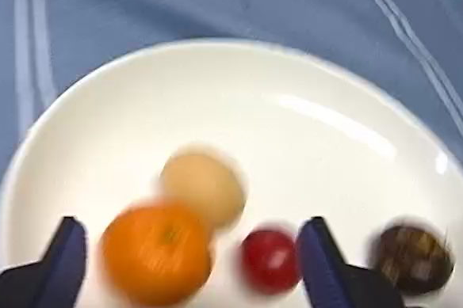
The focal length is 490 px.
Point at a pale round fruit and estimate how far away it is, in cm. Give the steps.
Location: (197, 179)
Edge pixels: (170, 159), (241, 211)
Apparent size = sqrt((241 - 170)^2 + (211 - 159)^2) = 88 px
Real size: about 4.1 cm
Distance = focal length * real size / apparent size = 490 * 4.1 / 88 = 22.8 cm
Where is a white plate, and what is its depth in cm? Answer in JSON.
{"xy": [319, 143], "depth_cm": 27.9}
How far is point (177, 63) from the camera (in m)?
0.273
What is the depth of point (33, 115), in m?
0.254
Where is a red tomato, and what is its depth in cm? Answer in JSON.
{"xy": [271, 268], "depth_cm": 19.8}
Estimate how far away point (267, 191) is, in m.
0.253
